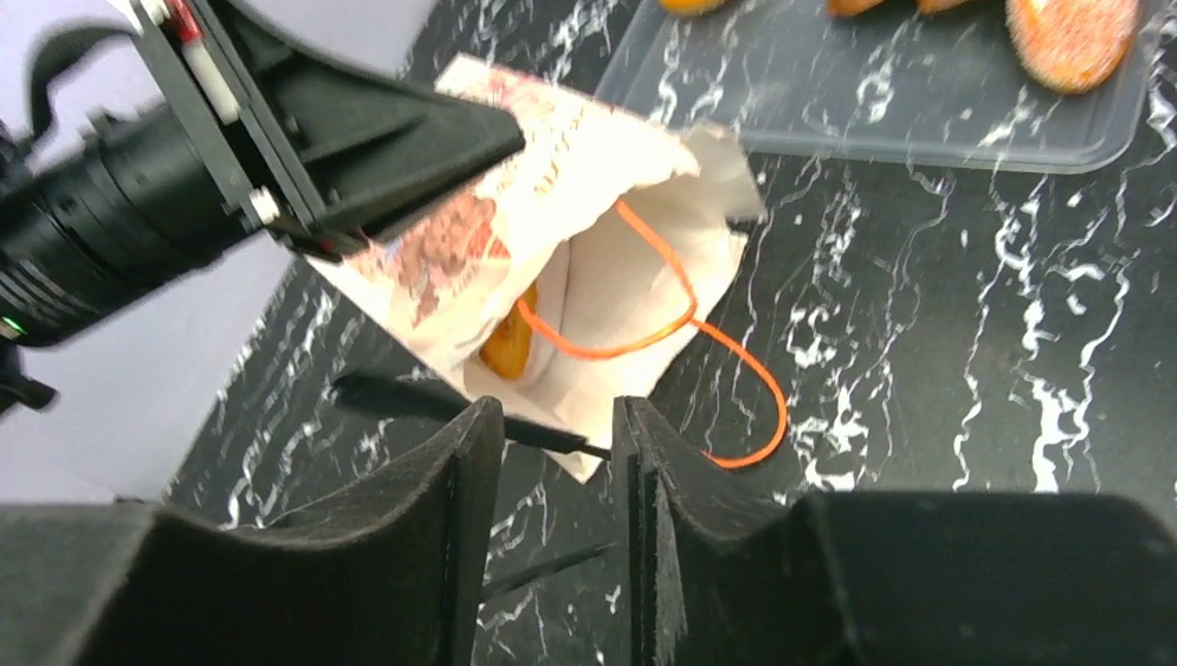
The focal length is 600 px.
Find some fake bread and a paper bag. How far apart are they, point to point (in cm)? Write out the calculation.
Fake bread: pixel (517, 353), depth: about 43.6 cm
Paper bag: pixel (529, 232), depth: about 36.7 cm
Offset across the image: about 7.7 cm
Depth offset = 43.6 - 36.7 = 6.9 cm
Distance = sqrt(offset across the image^2 + depth offset^2) = sqrt(7.7^2 + 6.9^2) = 10.3 cm
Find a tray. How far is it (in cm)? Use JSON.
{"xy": [893, 86], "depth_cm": 43.0}
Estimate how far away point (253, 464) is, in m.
0.574
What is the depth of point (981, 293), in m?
0.350
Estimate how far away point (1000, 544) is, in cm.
3.3
